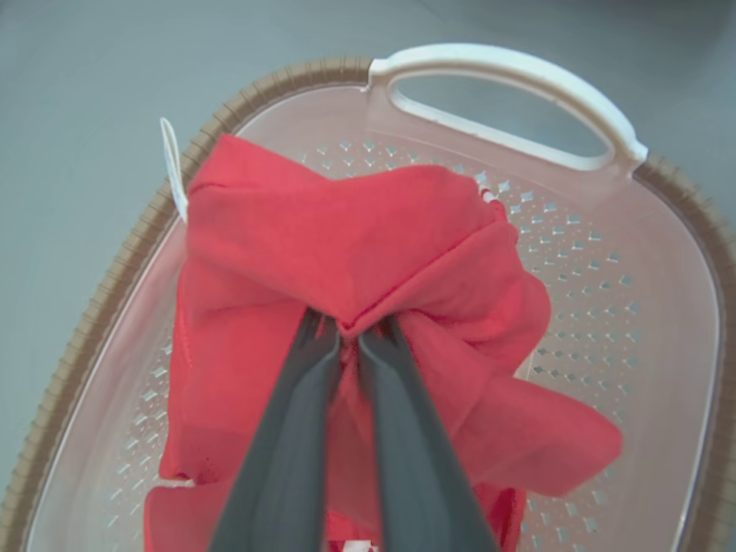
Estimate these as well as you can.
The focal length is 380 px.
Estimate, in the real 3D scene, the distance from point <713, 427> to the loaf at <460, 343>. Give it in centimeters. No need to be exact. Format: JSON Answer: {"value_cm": null}
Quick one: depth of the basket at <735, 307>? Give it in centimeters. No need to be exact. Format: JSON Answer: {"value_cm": 13}
